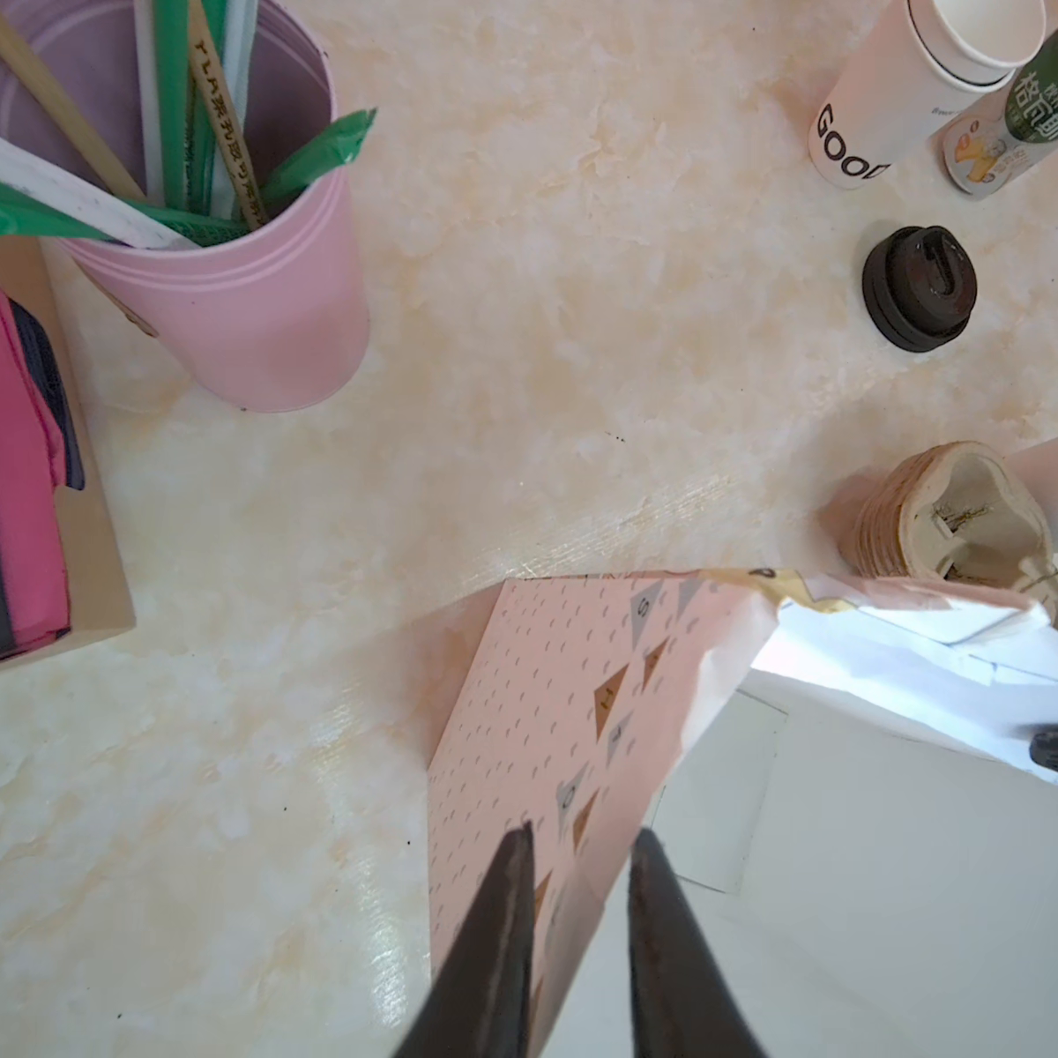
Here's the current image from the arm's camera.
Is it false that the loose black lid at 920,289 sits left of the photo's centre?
yes

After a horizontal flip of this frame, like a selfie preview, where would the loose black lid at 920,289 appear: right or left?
left

